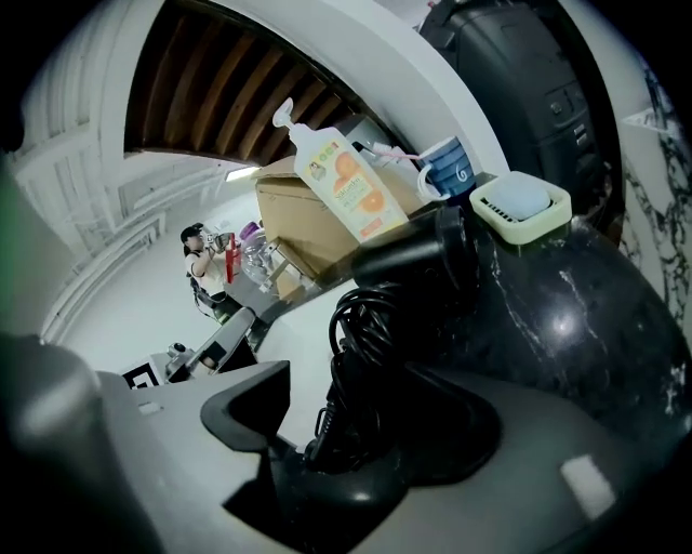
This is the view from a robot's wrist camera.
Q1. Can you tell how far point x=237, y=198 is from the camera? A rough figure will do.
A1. 252 centimeters from the camera.

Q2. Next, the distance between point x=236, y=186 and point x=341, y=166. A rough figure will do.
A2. About 351 centimeters, straight-line.

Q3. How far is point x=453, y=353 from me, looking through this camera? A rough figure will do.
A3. It's roughly 10 centimeters from the lens.

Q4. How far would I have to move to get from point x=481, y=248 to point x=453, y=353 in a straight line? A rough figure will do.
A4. Looks like 11 centimeters.

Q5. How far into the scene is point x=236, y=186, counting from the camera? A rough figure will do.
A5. About 253 centimeters from the camera.

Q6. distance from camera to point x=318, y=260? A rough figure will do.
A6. Point x=318, y=260 sits about 49 centimeters away.

